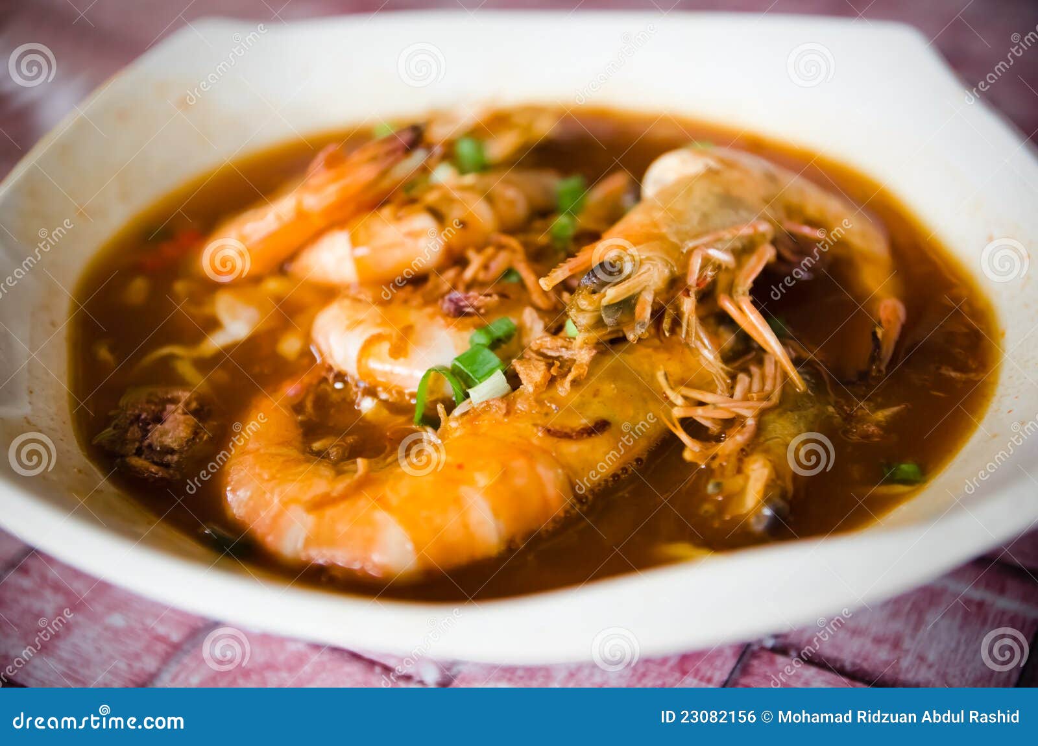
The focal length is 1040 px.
What's the distance to the peeled shrimp near 453,471 from the camera position? Tell me briefly.
Looks like 16.1cm.
Can the hand, opened 5cm, get around the peeled shrimp near 453,471?
Yes
